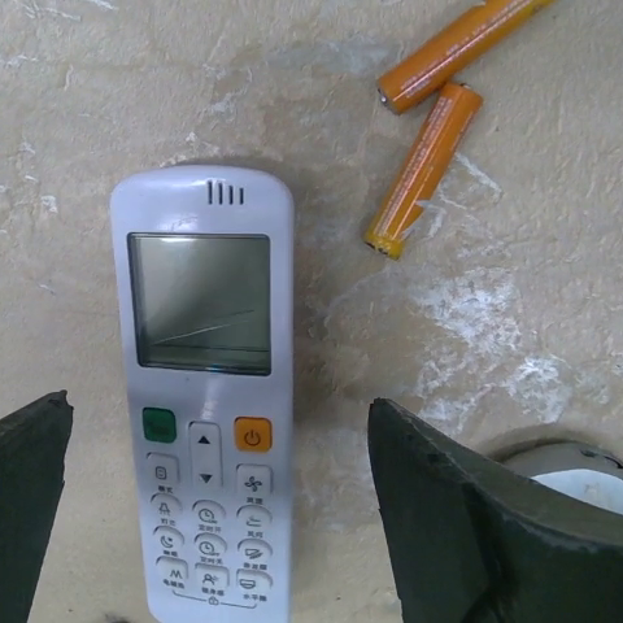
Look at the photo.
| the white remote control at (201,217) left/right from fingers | Left: 0.3 cm |
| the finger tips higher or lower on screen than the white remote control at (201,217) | Lower |
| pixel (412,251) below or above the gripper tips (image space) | Above |
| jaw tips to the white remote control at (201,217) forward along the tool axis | 2.5 cm |
